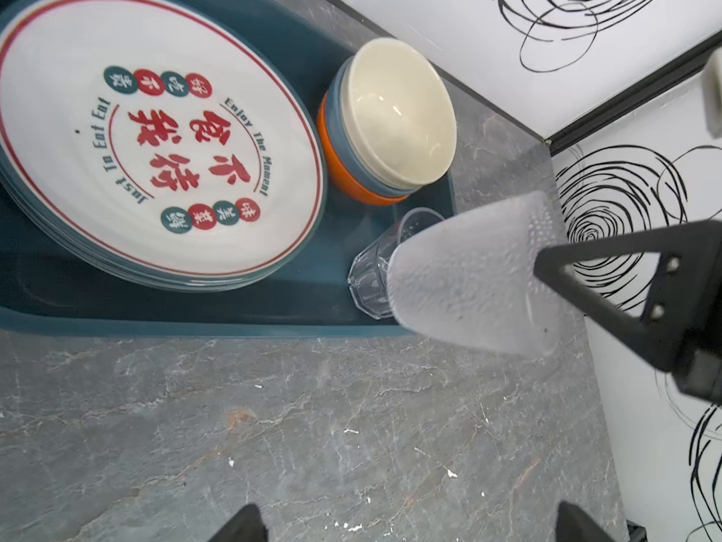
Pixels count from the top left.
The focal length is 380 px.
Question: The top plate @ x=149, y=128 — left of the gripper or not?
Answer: Yes

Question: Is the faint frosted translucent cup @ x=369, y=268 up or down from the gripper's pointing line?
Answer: Move down.

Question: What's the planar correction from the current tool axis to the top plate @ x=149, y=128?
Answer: It's 17.7 cm left and 7.4 cm up.

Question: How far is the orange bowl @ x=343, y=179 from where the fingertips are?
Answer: My estimate: 29.3 cm.

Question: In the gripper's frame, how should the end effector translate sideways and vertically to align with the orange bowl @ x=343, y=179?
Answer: You'd move 5.7 cm left and 3.2 cm up.

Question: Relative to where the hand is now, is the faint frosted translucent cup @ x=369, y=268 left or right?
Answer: left

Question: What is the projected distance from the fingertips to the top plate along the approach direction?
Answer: Still 22.2 cm.

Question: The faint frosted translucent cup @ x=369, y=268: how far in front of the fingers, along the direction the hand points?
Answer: 26.1 cm from the fingertips.

